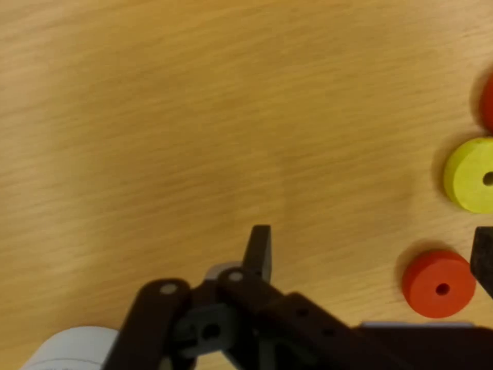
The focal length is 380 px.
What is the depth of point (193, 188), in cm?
17.0
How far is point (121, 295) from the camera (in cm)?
18.6
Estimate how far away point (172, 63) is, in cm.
15.0
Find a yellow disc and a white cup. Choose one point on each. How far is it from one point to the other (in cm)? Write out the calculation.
Yellow disc: at (484, 170), depth: about 17.1 cm
White cup: at (75, 350), depth: about 17.5 cm
Offset in the image plane: about 20.6 cm
Depth offset = 17.5 - 17.1 = 0.4 cm
Straight-line distance = sqrt(offset in the image plane^2 + depth offset^2) = sqrt(20.6^2 + 0.4^2) = 20.6 cm
